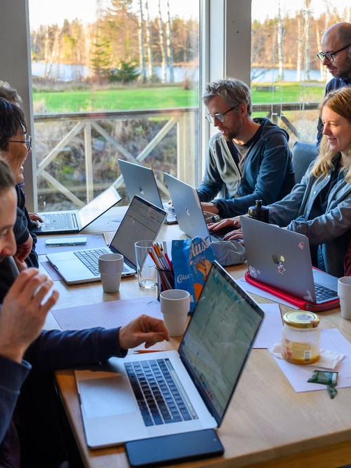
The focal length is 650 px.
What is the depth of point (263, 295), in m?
1.897
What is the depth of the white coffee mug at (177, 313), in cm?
158.6
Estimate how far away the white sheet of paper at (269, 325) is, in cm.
163.9
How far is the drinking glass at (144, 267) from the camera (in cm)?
198.5
